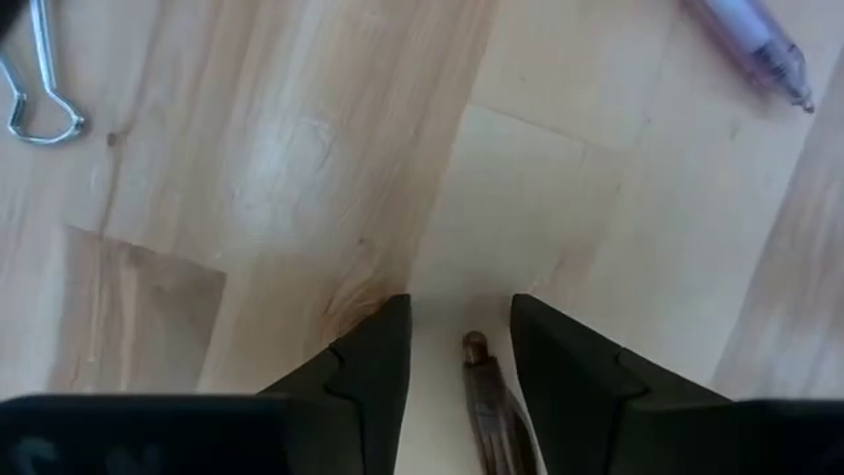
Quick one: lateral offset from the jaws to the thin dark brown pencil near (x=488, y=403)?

right: 6 mm

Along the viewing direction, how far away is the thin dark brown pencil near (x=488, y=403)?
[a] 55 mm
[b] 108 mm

[b]

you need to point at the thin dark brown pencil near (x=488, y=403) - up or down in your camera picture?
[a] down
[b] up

[a]

